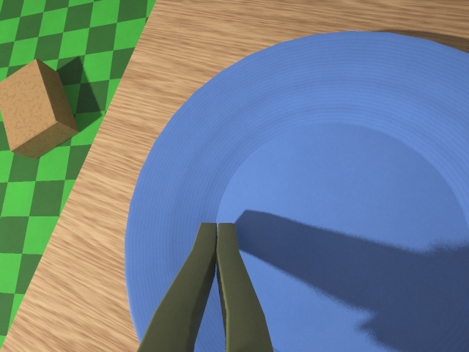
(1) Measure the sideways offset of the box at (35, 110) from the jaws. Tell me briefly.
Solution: For the box at (35, 110): 13.6 centimetres left.
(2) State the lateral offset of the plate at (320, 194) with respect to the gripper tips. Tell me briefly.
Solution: 5.9 centimetres right or so.
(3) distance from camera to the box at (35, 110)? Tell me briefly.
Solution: It's roughly 19.8 centimetres from the lens.
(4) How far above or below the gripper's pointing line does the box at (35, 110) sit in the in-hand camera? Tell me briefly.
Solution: Estimate: 5.0 centimetres up.
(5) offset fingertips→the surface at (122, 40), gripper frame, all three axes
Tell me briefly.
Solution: 8.3 centimetres left, 9.4 centimetres up and 13.1 centimetres forward.
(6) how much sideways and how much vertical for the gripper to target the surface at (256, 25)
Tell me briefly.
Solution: Needs 2.5 centimetres right and 10.5 centimetres up to point at the surface at (256, 25).
